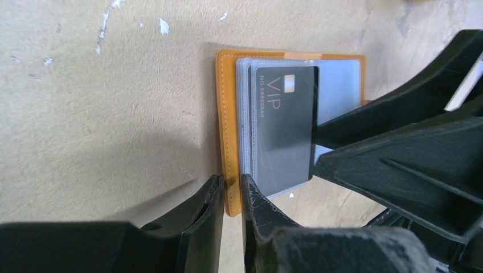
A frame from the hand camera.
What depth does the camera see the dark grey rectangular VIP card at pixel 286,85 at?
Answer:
Approx. 0.157 m
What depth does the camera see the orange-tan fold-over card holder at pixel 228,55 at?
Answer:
Approx. 0.140 m
